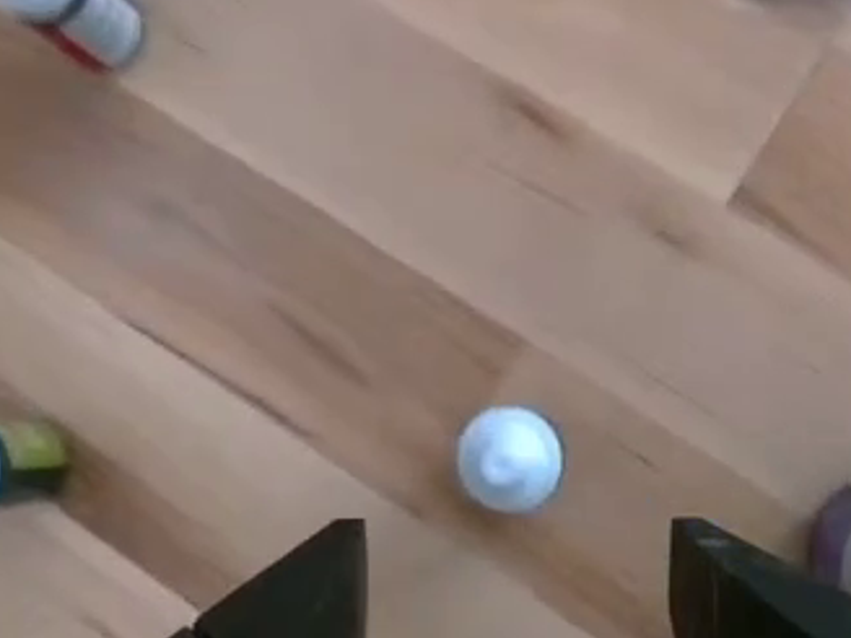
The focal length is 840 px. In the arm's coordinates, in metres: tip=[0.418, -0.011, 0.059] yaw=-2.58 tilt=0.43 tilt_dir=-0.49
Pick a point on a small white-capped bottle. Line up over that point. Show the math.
Small white-capped bottle: at (509, 457)
Going straight down, the gripper lands at: (562, 502)
Offset right in the image ≈ -0.004 m
Offset up in the image ≈ 0.011 m
Image right, in the arm's axes = (cos(yaw), sin(yaw)) = (cos(-2.58), sin(-2.58)) = (-0.846, -0.533)
Image up, in the arm's axes = (-sin(yaw), cos(yaw)) = (0.533, -0.846)
Move = offset right × image right + offset up × image up = -0.004 × (-0.846, -0.533) + 0.011 × (0.533, -0.846) = (0.009, -0.007) m
New position = tip + move = (0.418, -0.011) + (0.009, -0.007) = (0.427, -0.018) m
Distance to move = √(0.009² + (-0.007)²) = 0.011 m
Lined up before moving (within 0.02 m)? 0.011 < 0.02, so yes
